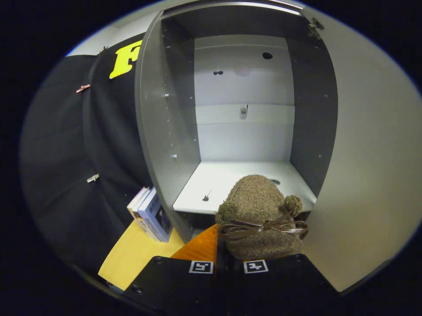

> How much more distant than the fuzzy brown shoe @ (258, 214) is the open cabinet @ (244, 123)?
36.8 cm
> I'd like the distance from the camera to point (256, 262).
5.7 cm
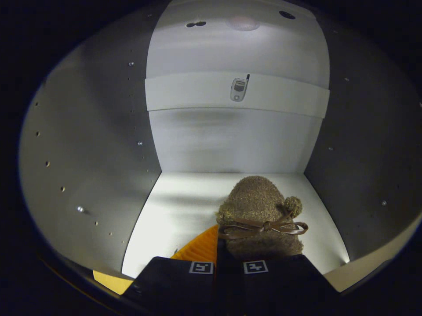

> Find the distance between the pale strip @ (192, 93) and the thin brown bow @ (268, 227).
24.2 cm
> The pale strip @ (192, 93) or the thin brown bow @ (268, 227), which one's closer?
The thin brown bow
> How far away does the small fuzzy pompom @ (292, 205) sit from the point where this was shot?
10.3 cm
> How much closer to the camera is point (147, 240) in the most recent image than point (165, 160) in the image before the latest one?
13.5 cm
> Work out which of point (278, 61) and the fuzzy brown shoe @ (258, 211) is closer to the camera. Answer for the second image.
The fuzzy brown shoe @ (258, 211)
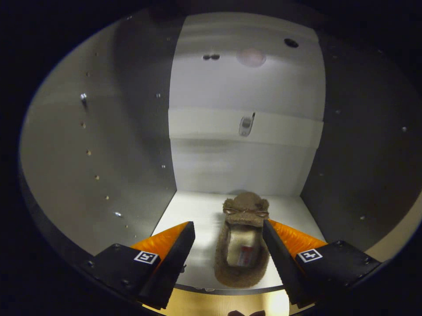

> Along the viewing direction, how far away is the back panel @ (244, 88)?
25.3 cm
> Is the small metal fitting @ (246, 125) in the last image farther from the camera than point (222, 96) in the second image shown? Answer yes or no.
Yes
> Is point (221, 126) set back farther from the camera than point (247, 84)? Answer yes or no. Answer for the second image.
Yes
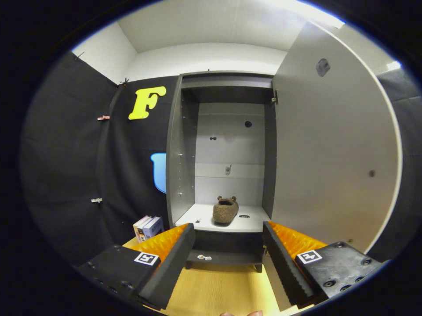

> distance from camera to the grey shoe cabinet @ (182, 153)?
55.6 cm
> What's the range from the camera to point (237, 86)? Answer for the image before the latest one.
25.4 cm
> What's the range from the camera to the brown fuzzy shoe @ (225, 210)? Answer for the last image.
47.4 cm
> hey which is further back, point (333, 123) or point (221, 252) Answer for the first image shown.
Point (333, 123)
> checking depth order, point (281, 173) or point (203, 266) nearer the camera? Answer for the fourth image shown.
Point (281, 173)
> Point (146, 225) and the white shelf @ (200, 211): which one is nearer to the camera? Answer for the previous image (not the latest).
Point (146, 225)
